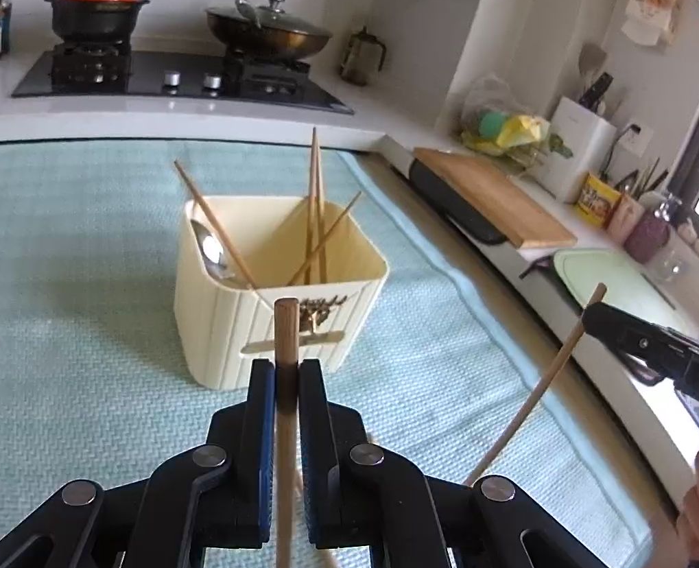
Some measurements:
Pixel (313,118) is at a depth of 0.836 meters.
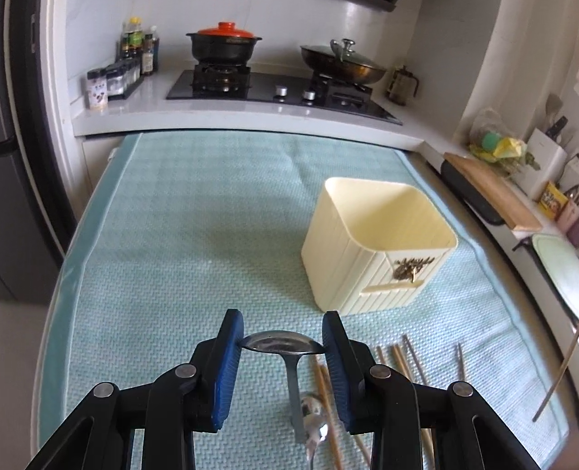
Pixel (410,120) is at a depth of 0.958 meters.
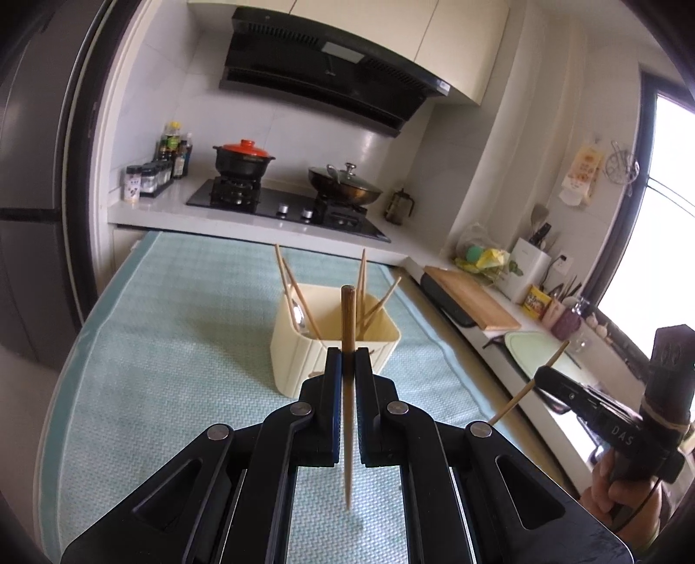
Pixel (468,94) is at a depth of 0.842 meters.
